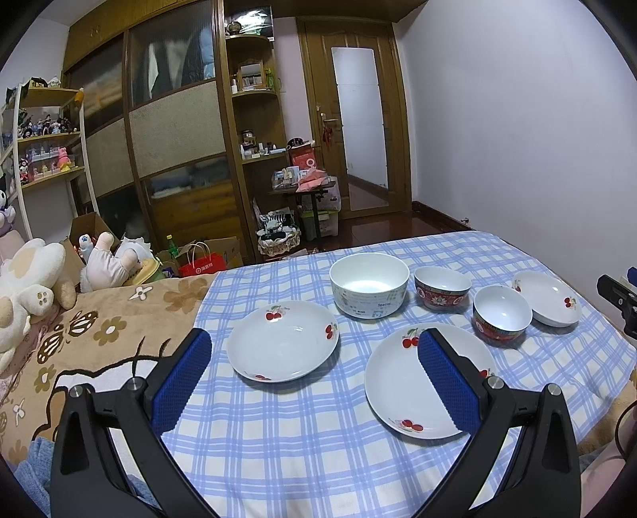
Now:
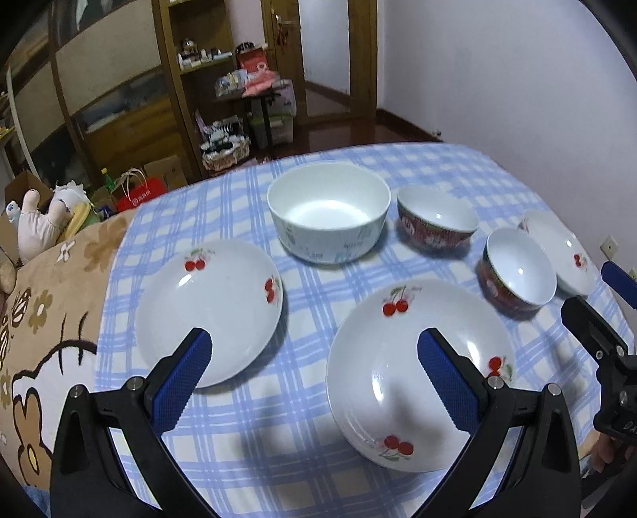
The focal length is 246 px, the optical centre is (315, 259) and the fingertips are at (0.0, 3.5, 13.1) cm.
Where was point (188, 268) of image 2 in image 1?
[268, 318]
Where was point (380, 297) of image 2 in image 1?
[400, 334]
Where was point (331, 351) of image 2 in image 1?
[367, 366]
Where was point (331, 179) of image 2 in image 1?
[370, 264]
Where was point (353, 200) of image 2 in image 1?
[385, 277]
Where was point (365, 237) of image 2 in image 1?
[392, 299]
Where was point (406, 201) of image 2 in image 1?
[419, 276]
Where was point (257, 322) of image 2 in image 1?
[319, 350]
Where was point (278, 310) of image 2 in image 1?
[334, 343]
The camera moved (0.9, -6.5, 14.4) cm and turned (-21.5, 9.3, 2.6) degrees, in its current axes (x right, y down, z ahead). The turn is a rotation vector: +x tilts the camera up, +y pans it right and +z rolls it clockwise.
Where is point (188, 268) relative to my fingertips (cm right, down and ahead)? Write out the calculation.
In image 1: (268, 318)
Lens distortion: small
Corrected for the turn = (268, 318) rotated by (21.5, -9.3, -2.6) degrees = (227, 228)
Parallax in y = 228 − 268 = -40 px
Pixels from centre = 228 − 259 = -31 px
Depth = (focal length × move down − pixels from centre × move ahead) ÷ parallax = (246 × (-6.5) − (-31) × 14.4) ÷ (-40) = (-1599 − (-446.4)) ÷ (-40) = -1152.6 ÷ (-40) = 28.8 cm
Right of the camera ≈ -16.3 cm
Down from the camera ≈ 1.2 cm
From the fingertips = (right, down, depth) − fingertips = (-16.3, 1.2, 28.8) − (0.0, 3.5, 13.1) = (-16.3, -2.3, 15.7) cm
Between the fingers? no
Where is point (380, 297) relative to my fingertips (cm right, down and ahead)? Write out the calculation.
In image 1: (400, 334)
Lens distortion: too large to triangulate
Depth ≈ 23.6 cm
Right of the camera ≈ 6.5 cm
Down from the camera ≈ 3.8 cm
From the fingertips = (right, down, depth) − fingertips = (6.5, 3.8, 23.6) − (0.0, 3.5, 13.1) = (6.5, 0.3, 10.5) cm
Between the fingers? no
